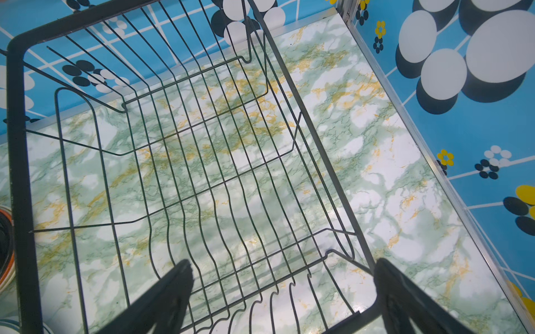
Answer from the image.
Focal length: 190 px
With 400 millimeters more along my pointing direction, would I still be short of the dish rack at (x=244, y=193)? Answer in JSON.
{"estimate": false}
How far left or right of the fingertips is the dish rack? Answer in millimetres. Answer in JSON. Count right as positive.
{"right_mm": -62}
